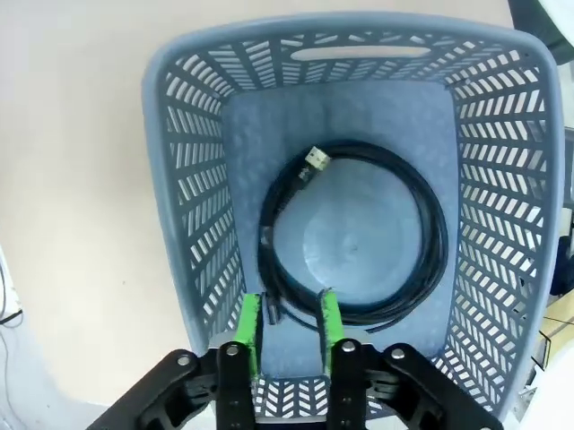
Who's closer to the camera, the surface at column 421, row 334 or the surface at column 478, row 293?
surface at column 478, row 293
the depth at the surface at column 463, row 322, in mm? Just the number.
273
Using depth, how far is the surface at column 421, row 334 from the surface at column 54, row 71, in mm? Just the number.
463
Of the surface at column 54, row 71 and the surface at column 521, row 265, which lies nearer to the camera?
surface at column 521, row 265
